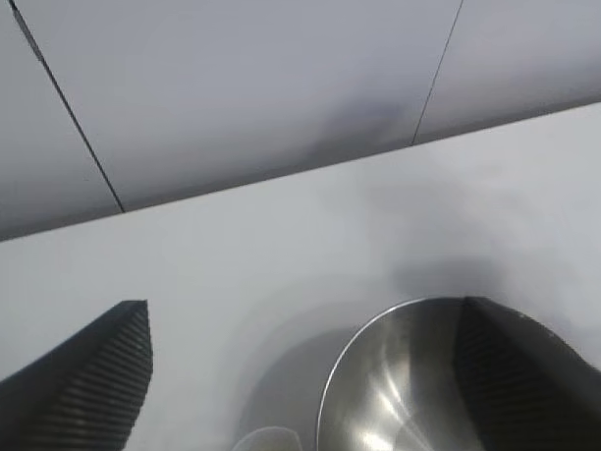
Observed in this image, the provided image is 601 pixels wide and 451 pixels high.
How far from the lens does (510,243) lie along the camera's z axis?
50.7 centimetres

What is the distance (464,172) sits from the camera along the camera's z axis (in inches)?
21.84

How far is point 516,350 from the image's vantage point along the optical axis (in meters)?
0.094

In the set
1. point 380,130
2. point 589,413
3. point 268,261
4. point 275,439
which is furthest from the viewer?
point 380,130

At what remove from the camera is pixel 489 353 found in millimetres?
105

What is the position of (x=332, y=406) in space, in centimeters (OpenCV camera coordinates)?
(2.3, 13.1, 37.2)

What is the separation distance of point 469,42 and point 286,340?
37.4 cm

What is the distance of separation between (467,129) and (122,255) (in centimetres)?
49.0

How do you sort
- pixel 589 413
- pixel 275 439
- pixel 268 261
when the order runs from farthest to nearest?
pixel 268 261
pixel 275 439
pixel 589 413

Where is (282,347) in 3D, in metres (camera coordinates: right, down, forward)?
(-0.016, 0.108, 0.454)

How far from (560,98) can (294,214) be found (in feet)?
1.491

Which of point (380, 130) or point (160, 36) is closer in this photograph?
point (160, 36)

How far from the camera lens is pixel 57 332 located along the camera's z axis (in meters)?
0.458

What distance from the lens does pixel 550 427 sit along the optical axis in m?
0.082

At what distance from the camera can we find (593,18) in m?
0.577

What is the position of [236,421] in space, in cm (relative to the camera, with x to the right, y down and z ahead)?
(-5.3, 16.1, 42.4)

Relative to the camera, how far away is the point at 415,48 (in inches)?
20.99

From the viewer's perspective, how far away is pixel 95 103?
0.466 meters

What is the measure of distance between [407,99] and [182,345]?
38.1cm

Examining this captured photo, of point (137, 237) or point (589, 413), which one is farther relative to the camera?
point (137, 237)

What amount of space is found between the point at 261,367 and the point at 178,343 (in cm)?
7.8

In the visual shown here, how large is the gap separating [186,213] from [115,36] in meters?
0.181

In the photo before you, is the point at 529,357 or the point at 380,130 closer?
the point at 529,357
